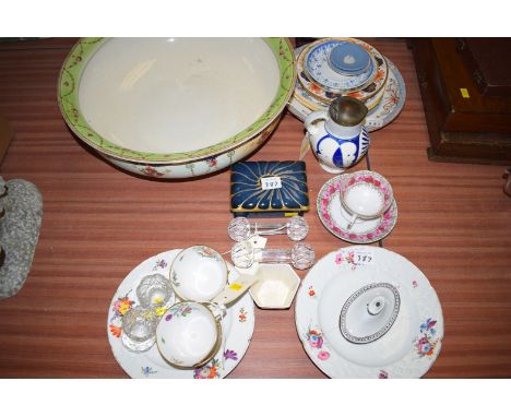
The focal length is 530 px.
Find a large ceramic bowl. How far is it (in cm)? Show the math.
Location: (176, 99)
Endpoints: (60, 106), (292, 93)
Span in the image = sqrt((292 - 60)**2 + (106 - 93)**2) = 232 px
Physical span ~ 37.5 cm
Distance from the camera = focal length * physical span / span in the image = 530 * 37.5 / 232 = 85.7 cm
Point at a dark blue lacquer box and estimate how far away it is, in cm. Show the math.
Location: (269, 189)
Endpoints: (230, 189), (307, 188)
Span in the image = sqrt((307 - 230)**2 + (189 - 188)**2) = 77 px
Physical span ~ 12.1 cm
Distance from the camera = focal length * physical span / span in the image = 530 * 12.1 / 77 = 83.3 cm
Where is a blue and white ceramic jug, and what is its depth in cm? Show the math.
Location: (339, 134)
Endpoints: (331, 173), (345, 97)
Span in the image = sqrt((345 - 331)**2 + (173 - 97)**2) = 77 px
Physical span ~ 11.9 cm
Distance from the camera = focal length * physical span / span in the image = 530 * 11.9 / 77 = 81.9 cm
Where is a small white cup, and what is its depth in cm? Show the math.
Location: (190, 333)
Endpoints: (164, 358), (221, 306)
Span in the image = sqrt((221 - 164)**2 + (358 - 306)**2) = 77 px
Physical span ~ 10.5 cm
Distance from the camera = focal length * physical span / span in the image = 530 * 10.5 / 77 = 72.3 cm
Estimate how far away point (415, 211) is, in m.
0.869
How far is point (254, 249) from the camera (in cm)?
82.6
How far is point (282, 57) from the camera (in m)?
0.833
